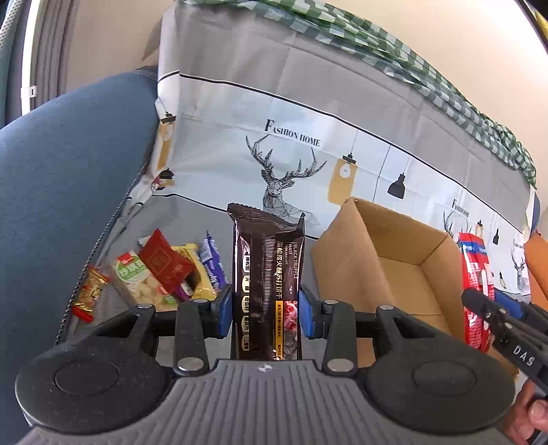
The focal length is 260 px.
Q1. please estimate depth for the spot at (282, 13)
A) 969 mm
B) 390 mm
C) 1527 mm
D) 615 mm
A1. B

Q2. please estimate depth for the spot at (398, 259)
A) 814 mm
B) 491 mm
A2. B

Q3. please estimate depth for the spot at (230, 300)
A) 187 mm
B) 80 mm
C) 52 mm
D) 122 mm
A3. D

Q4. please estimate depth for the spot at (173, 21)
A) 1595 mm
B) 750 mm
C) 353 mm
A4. C

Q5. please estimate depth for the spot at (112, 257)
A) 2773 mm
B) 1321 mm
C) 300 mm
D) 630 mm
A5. C

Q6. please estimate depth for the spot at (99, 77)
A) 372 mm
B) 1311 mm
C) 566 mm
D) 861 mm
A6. C

